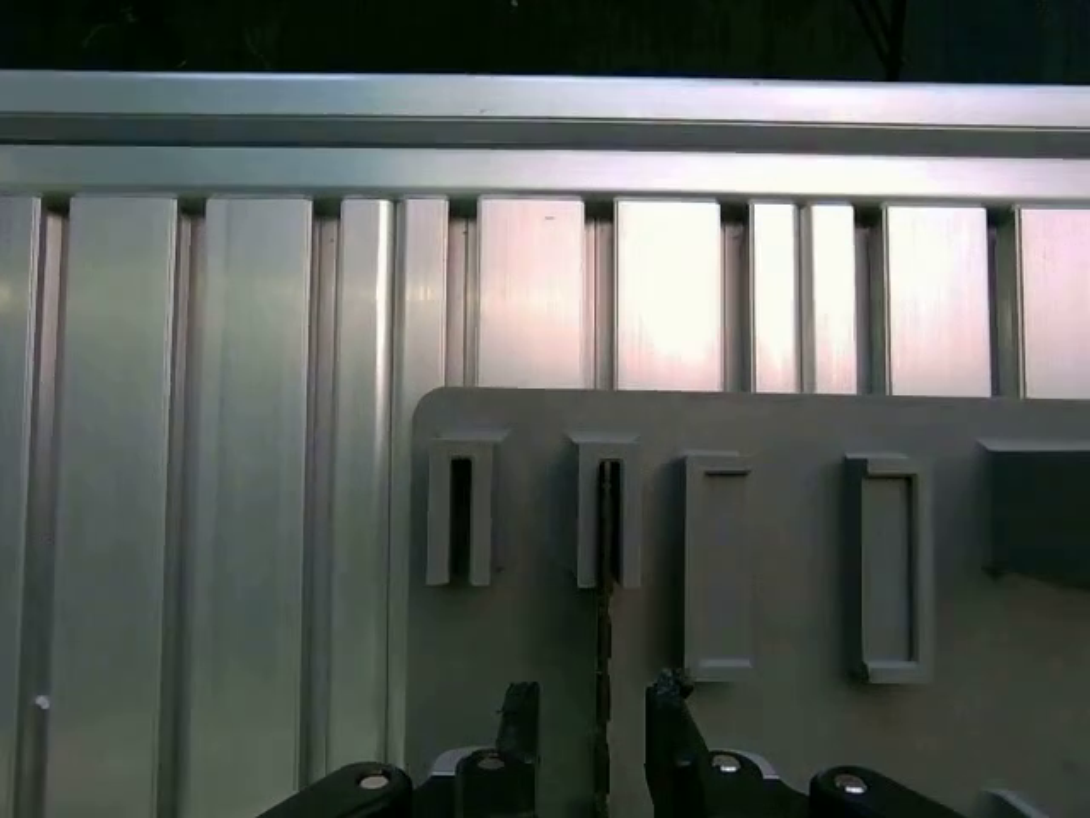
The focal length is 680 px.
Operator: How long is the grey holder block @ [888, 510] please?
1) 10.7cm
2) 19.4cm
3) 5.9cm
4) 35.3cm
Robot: 3
